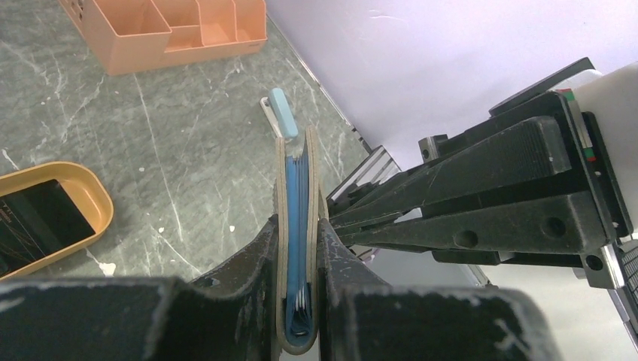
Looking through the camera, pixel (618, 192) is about 11.8cm away.
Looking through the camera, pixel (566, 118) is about 11.8cm away.
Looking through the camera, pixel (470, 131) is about 16.1cm away.
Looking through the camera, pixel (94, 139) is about 45.0cm away.
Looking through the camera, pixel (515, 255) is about 15.9cm away.
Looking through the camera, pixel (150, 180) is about 47.6cm away.
